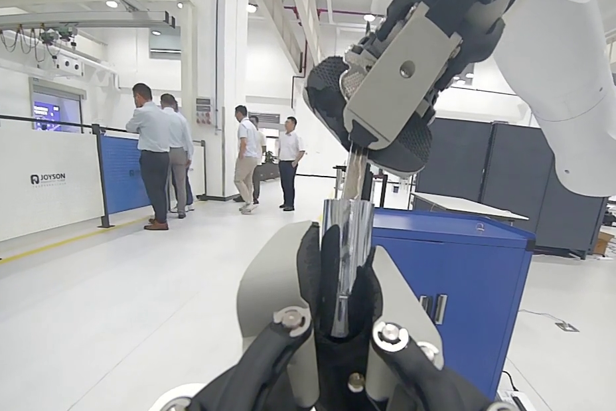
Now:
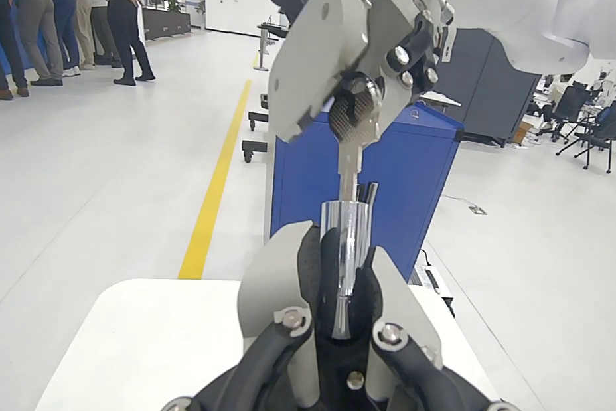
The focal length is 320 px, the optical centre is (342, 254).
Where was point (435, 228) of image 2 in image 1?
[519, 346]
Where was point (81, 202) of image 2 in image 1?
[170, 313]
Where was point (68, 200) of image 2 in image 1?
[160, 311]
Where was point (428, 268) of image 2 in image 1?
[515, 394]
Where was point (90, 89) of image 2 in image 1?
[200, 221]
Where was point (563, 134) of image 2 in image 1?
out of view
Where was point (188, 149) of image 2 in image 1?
hidden
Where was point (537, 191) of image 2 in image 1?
out of view
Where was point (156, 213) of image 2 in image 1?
[232, 325]
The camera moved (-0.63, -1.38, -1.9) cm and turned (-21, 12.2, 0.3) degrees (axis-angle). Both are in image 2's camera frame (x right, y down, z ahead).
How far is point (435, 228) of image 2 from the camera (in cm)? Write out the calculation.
Match in image 1: (519, 346)
Lens distortion: small
Without the rotation = (519, 346) rotated by (21, -12.2, -0.3) degrees = (434, 223)
Parallax in y = 223 − 228 = -5 px, too small to triangulate
Depth ≈ 227.2 cm
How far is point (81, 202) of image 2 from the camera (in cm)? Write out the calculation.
Match in image 1: (170, 313)
Lens distortion: too large to triangulate
Depth ≈ 172.1 cm
